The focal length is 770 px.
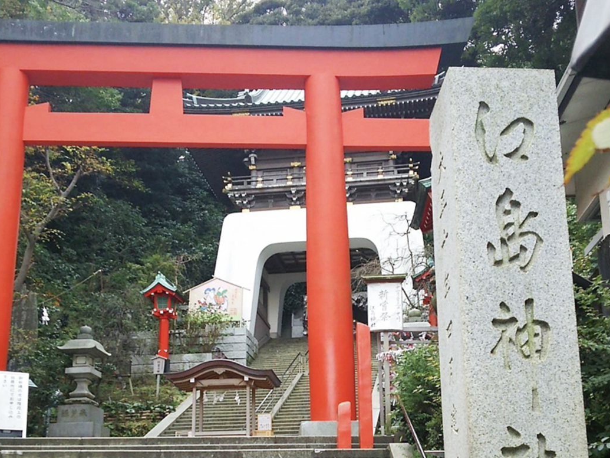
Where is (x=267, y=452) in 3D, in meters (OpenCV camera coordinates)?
(-0.33, 1.96, 6.77)

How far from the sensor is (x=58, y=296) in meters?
17.0

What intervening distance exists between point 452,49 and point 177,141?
12.7ft

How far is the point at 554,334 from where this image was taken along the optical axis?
4.08 meters

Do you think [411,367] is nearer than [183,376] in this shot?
Yes

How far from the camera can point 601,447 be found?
4647mm

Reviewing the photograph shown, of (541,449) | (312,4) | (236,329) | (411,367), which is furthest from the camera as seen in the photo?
(312,4)

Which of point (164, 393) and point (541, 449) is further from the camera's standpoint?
point (164, 393)

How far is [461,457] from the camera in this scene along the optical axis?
405 centimetres

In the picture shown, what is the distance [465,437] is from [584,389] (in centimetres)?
163

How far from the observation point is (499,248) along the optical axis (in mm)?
4205

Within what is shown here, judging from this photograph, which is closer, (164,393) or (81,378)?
(81,378)

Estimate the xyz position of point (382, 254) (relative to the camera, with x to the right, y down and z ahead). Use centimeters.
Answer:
(176, 59, 1773)

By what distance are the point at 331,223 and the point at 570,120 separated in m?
2.96

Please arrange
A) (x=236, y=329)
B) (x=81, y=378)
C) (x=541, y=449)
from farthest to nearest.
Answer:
1. (x=236, y=329)
2. (x=81, y=378)
3. (x=541, y=449)

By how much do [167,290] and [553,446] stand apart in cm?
1242

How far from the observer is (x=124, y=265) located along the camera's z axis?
21.1 metres

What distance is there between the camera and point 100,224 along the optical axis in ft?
71.9

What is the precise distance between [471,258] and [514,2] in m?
14.9

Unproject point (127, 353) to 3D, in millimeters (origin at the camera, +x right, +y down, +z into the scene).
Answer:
(-3681, 2587, 15946)

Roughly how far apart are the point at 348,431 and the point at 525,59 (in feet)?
44.5

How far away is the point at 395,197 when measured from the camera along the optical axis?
63.5ft

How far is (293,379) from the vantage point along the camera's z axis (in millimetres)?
15508
